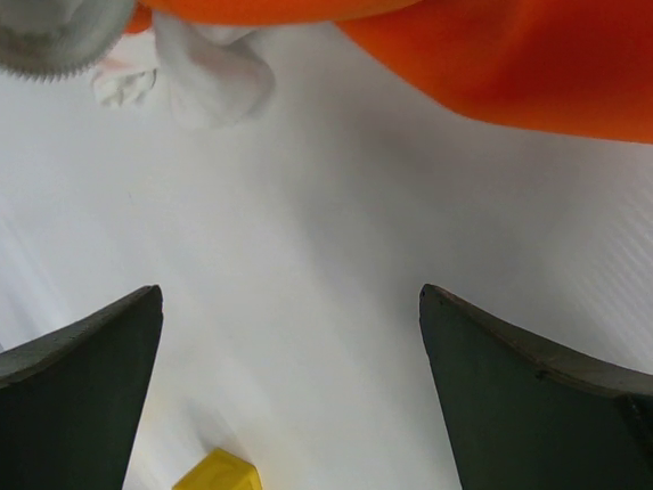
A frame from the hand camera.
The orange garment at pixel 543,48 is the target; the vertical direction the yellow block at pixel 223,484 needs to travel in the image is up.
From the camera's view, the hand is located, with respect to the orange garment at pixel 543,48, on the left.
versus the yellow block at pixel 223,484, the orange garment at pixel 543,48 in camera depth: closer
